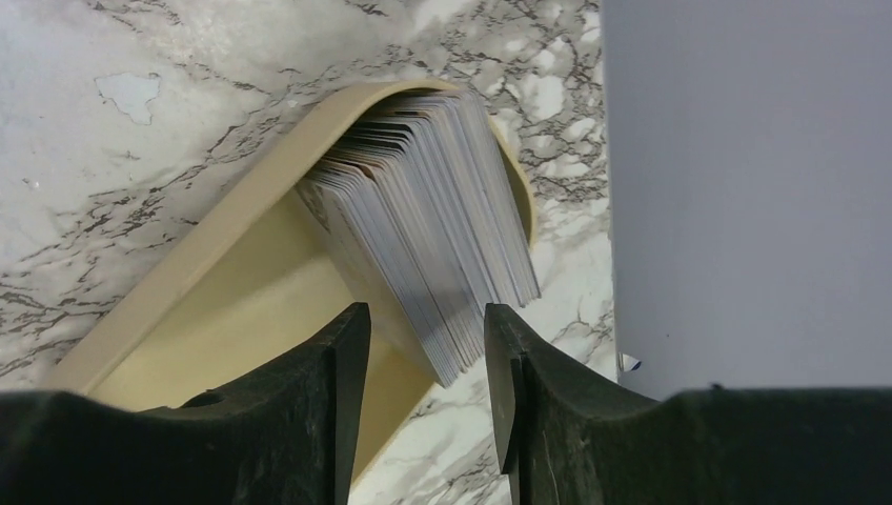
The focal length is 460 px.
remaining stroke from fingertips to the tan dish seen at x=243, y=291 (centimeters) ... 1.9
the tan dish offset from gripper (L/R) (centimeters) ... left by 7.1
